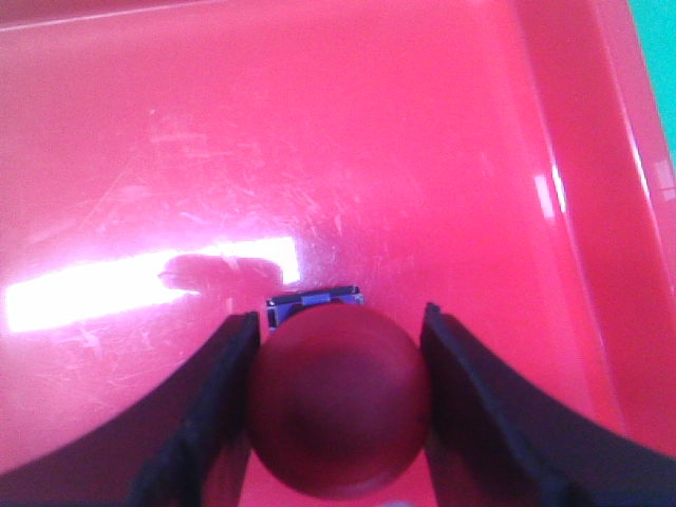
proximity winner point [592, 473] vs point [468, 343]	point [592, 473]
sensor-to-point [514, 287] distance (centimetres)	19.6
range to point [246, 306] (centimetres)	17.5
